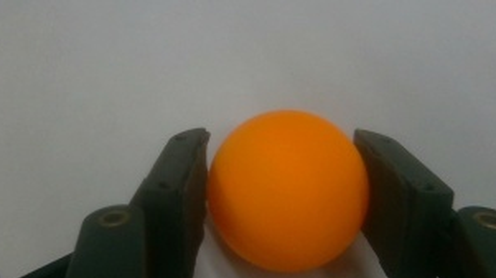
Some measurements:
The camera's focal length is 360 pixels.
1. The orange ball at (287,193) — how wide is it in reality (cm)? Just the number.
4
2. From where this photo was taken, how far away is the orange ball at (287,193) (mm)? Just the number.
74
